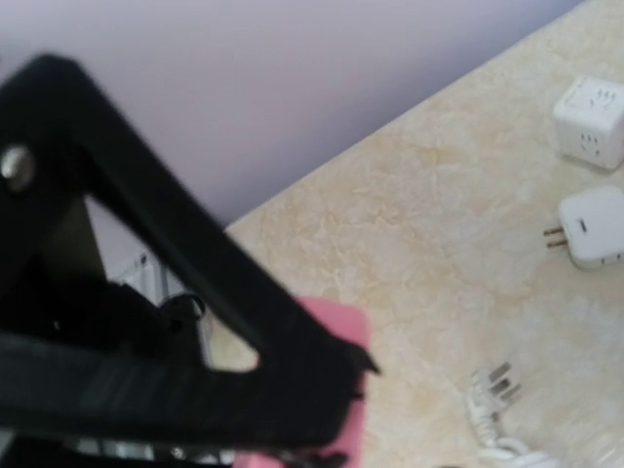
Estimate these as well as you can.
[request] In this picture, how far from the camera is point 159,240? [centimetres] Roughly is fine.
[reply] Around 8 cm.
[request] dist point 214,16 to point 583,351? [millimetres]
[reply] 462 mm
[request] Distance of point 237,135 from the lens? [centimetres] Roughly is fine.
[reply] 59 cm or so.
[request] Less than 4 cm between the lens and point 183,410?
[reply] No.
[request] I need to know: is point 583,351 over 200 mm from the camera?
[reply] Yes.
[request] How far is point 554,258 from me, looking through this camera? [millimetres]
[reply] Depth: 376 mm.
